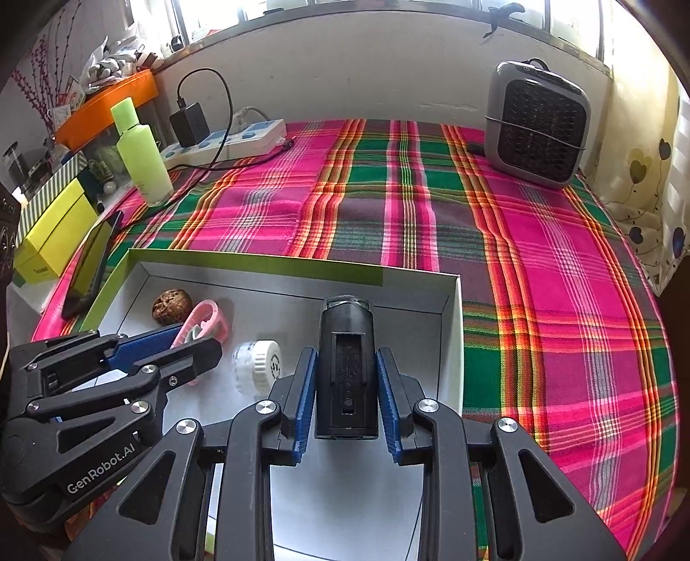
Pixel (332, 491) appears at a camera distance of 9.6 cm.
Pixel (235, 440) lies at roughly 6.1 cm from the camera.
In this photo, of pixel (172, 215) and pixel (445, 92), the one closer to the camera is pixel (172, 215).
Between pixel (151, 141) and pixel (116, 270), the greater distance from the camera belongs to pixel (151, 141).
